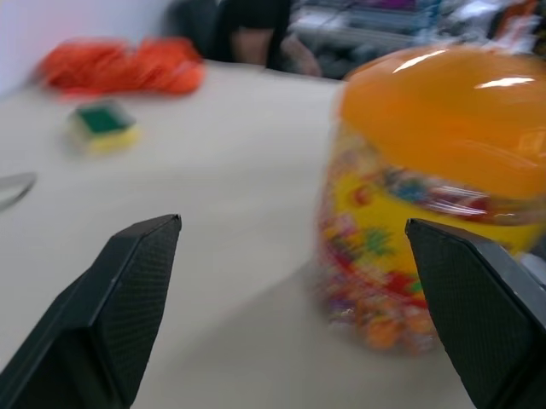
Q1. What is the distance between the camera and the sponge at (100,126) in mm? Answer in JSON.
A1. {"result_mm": 425}

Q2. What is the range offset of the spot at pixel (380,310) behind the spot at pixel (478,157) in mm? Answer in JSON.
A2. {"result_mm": 70}

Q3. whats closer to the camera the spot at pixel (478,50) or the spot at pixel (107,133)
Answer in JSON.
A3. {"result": "spot at pixel (478,50)"}

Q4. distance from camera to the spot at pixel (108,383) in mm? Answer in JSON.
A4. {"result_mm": 62}

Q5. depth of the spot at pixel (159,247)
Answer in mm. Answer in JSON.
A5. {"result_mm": 83}

